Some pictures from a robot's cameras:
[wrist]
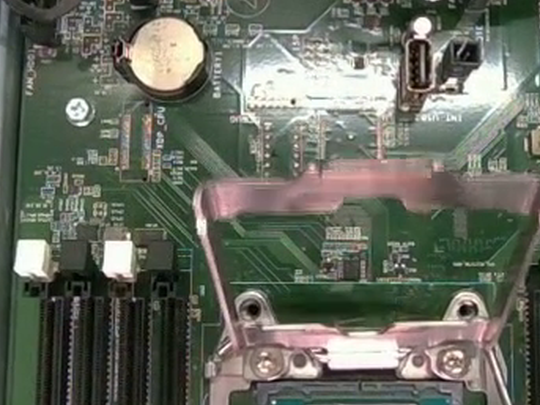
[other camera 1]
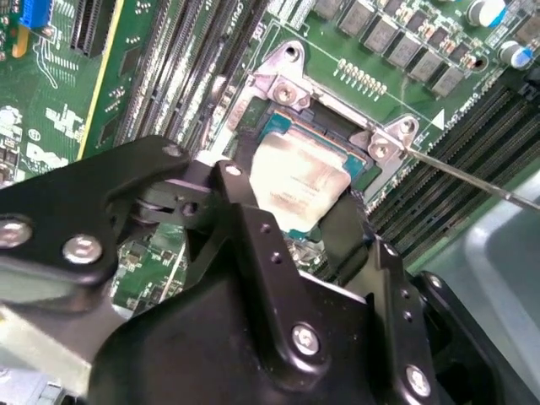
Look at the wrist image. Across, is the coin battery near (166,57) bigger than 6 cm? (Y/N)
N.
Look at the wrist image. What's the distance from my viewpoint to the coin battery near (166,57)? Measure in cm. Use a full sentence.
The coin battery near (166,57) has a depth from the camera of 16.2 cm.
